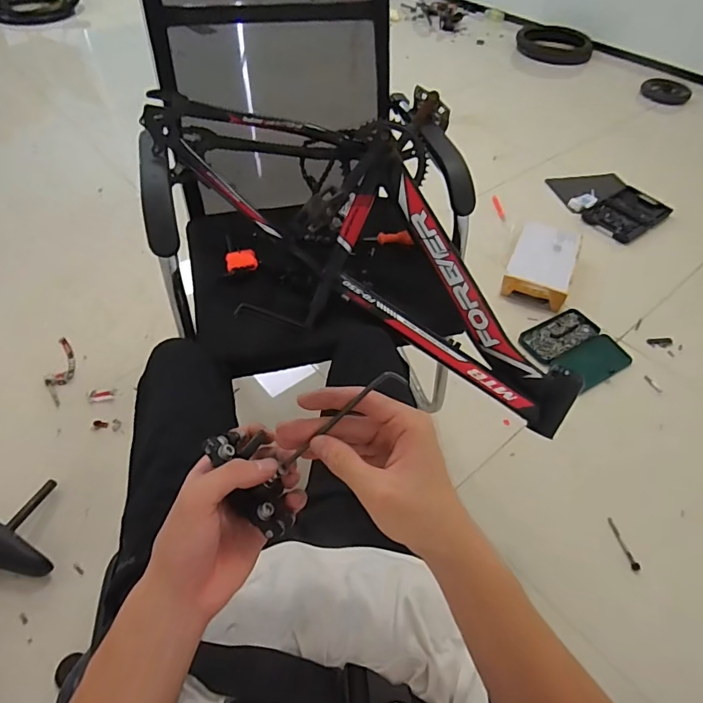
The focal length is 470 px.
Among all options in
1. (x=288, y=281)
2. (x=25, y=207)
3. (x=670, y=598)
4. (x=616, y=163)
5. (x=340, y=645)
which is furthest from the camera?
(x=616, y=163)

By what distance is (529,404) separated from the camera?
2.612 feet

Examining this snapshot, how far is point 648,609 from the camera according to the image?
95.8cm

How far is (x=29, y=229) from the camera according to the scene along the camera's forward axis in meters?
1.711

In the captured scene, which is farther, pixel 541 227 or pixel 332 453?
pixel 541 227

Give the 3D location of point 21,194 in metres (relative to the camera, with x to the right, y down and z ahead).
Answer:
(-1.265, -0.602, 1.807)

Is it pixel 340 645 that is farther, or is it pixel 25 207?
pixel 25 207

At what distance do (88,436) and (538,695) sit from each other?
113.7cm

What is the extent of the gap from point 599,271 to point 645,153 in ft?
3.579

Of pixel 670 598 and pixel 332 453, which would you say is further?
pixel 670 598

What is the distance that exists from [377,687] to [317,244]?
0.769 m

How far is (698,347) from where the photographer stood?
141.1 cm

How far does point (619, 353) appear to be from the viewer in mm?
1381

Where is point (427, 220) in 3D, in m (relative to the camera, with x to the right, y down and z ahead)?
(0.127, -0.220, 0.789)

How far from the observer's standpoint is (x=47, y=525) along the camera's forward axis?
1.022 metres

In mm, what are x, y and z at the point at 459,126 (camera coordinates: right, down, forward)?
(525, -1091, 2285)

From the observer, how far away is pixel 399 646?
37.7 cm

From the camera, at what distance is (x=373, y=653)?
36.0 cm

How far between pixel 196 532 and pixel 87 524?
89.6 cm

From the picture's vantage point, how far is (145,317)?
1.366 meters

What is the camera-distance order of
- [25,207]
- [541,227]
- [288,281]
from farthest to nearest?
[25,207] → [541,227] → [288,281]

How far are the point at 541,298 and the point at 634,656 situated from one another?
0.935m

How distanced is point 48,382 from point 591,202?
6.346ft
